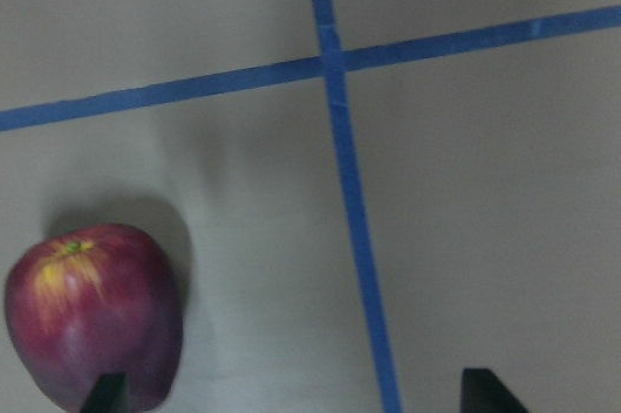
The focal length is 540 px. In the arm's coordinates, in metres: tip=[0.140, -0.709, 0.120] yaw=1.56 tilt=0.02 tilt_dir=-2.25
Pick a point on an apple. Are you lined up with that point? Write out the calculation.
Apple: at (90, 296)
Where the gripper would land: (278, 277)
Error right in the picture ≈ -0.079 m
Error up in the picture ≈ 0.008 m (measured parallel to the ground, though from here the point appears below the landing spot)
Picture right, in the arm's axes = (cos(yaw), sin(yaw)) = (cos(1.56), sin(1.56)) = (0.011, 1.000)
Picture up, in the arm's axes = (-sin(yaw), cos(yaw)) = (-1.000, 0.011)
Move = error right · picture right + error up · picture up = -0.079 · (0.011, 1.000) + 0.008 · (-1.000, 0.011) = (-0.009, -0.079) m
New position = tip + move = (0.140, -0.709) + (-0.009, -0.079) = (0.131, -0.788) m
Distance to move = √((-0.009)² + (-0.079)²) = 0.080 m
Lined up (within 0.02 m)? 0.080 ≥ 0.02, so no
